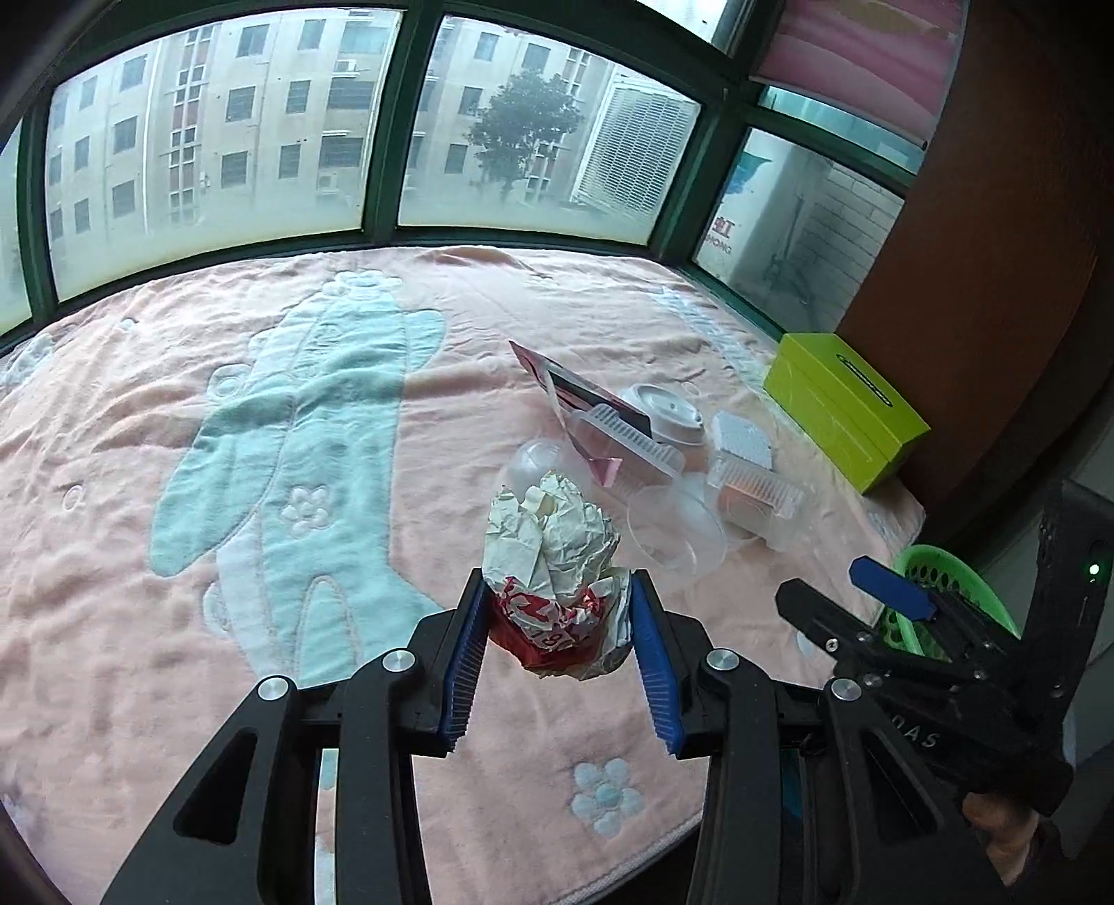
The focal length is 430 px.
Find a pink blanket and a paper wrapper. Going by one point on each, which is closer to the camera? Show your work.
Pink blanket: pixel (566, 793), depth ≈ 16.5 cm
Paper wrapper: pixel (562, 601), depth ≈ 10.5 cm
Depths: 10.5 < 16.5
Closer to the camera: paper wrapper
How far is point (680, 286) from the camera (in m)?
0.734
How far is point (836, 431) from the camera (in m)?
0.435
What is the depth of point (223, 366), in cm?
29.7
